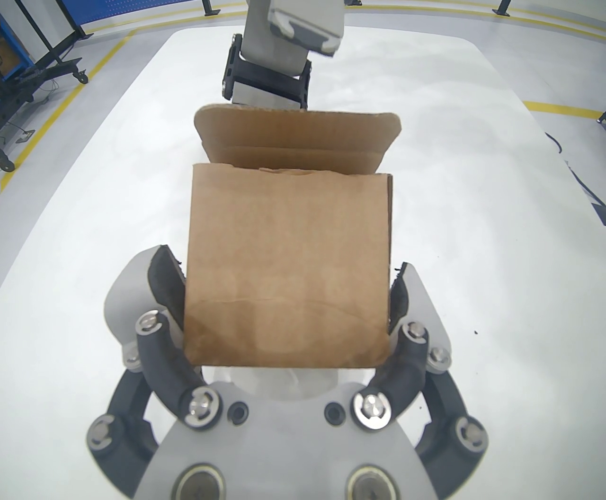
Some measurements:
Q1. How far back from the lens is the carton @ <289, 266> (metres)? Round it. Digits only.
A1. 0.09

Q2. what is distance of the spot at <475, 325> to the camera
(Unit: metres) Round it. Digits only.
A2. 0.16

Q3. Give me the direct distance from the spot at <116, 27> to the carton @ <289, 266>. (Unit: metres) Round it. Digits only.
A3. 3.92

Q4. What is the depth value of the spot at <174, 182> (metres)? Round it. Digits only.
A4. 0.23

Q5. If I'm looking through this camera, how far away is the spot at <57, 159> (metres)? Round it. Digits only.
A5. 1.24

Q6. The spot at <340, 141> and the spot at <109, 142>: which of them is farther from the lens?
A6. spot at <109, 142>

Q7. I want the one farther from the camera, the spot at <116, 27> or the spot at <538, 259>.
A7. spot at <116, 27>

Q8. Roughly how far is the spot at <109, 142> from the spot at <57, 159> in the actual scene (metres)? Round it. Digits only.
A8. 1.57

